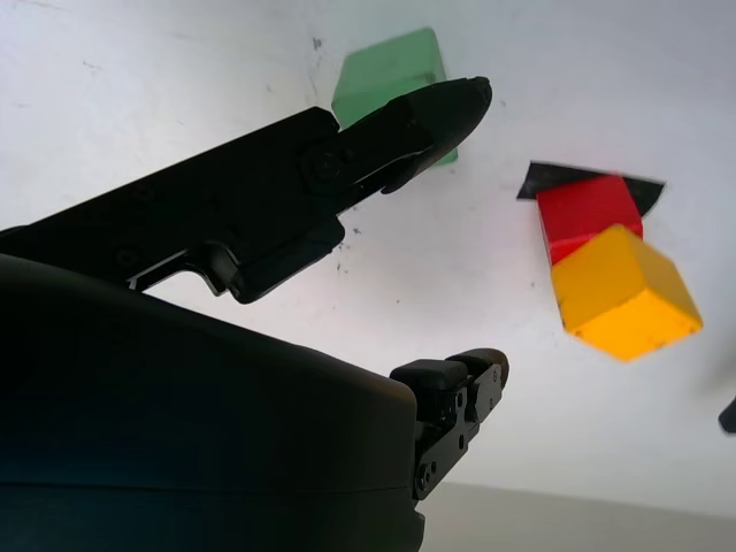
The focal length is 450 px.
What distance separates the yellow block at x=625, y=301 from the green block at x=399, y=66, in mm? 152 millimetres
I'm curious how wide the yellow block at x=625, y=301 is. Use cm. 6.6 centimetres
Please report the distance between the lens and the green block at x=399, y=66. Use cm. 19.7 centimetres
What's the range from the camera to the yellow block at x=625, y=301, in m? 0.215 metres
